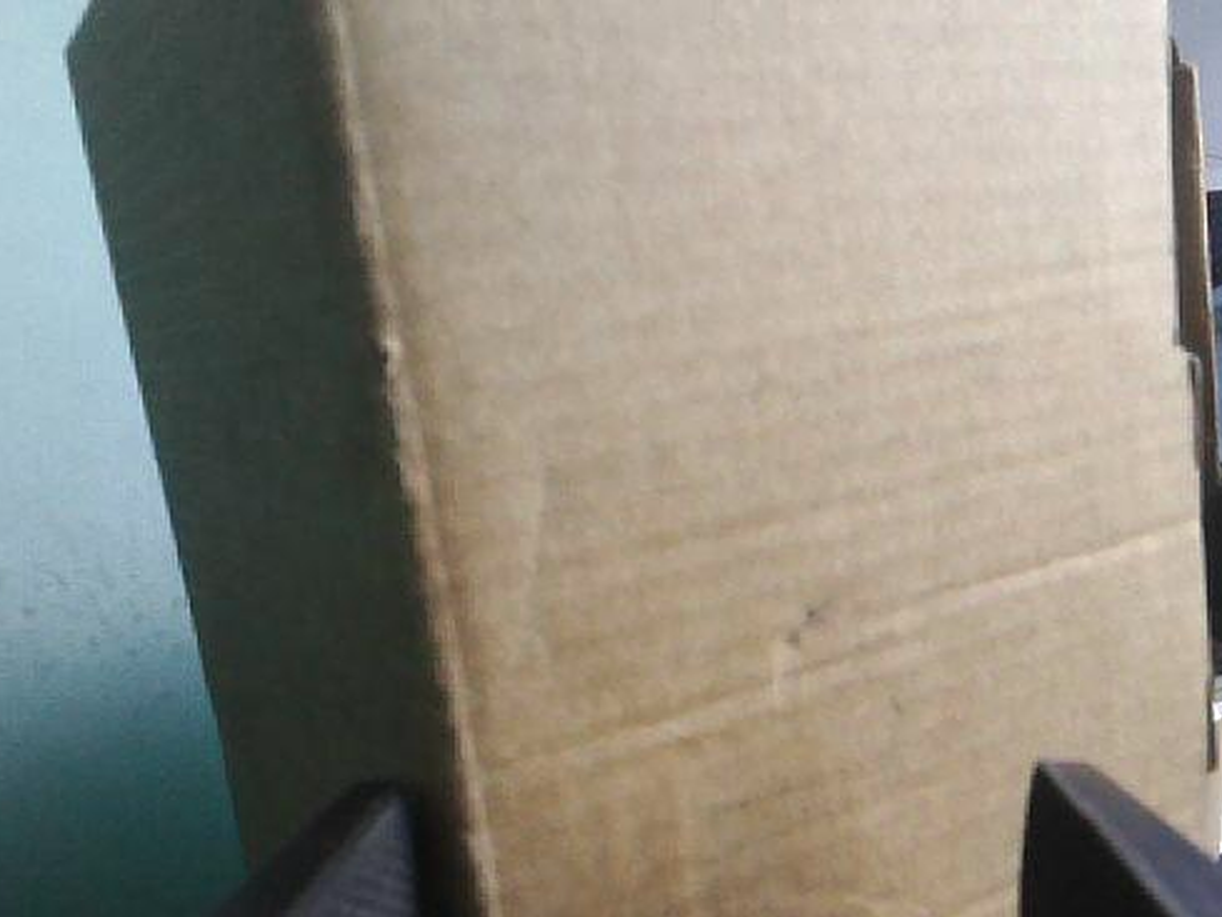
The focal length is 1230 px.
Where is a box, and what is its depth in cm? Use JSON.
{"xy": [665, 393], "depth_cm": 11.9}
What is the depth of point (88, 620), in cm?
35.5
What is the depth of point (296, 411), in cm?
12.4
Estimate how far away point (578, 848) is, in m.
0.116
